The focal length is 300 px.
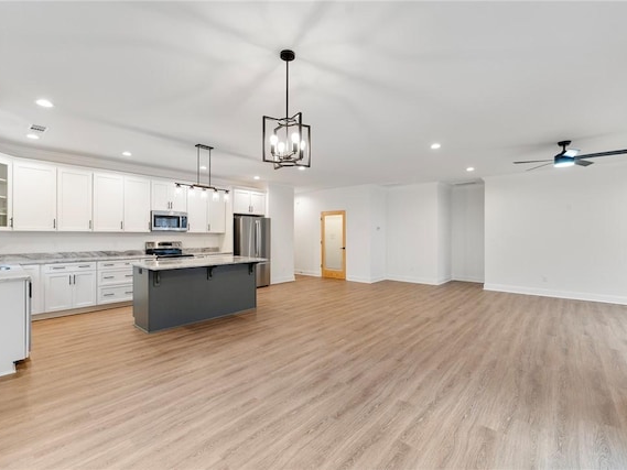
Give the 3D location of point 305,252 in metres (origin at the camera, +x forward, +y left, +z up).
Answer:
(10.14, 0.28, -0.59)

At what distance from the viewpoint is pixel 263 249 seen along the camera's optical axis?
7646mm

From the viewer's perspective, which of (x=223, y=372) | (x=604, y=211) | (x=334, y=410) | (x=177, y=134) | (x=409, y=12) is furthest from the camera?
(x=604, y=211)

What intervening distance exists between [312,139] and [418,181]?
4.54 m

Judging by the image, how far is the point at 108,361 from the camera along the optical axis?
3.13m

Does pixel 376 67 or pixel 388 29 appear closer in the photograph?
pixel 388 29

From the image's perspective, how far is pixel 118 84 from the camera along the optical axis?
2.74m

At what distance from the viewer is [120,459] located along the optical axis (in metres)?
1.78

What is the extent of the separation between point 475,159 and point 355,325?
3.79 m

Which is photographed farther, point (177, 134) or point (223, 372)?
point (177, 134)

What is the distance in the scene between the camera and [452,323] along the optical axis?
476cm

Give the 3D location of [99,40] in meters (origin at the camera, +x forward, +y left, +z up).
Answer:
(2.13, 1.55, 1.41)

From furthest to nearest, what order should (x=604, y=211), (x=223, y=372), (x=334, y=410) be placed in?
(x=604, y=211) > (x=223, y=372) > (x=334, y=410)

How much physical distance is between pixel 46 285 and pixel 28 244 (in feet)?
3.03

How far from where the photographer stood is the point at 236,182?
786cm

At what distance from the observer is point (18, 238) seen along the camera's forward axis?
474 centimetres

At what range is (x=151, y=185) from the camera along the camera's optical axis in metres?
5.98

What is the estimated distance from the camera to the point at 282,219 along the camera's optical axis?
8.40 metres

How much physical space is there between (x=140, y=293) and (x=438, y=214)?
23.6ft

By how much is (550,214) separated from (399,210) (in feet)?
11.2

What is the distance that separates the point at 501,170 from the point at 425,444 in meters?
6.34

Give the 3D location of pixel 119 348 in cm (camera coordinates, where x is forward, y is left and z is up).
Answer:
(349, 231, -135)

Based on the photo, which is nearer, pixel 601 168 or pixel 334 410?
pixel 334 410
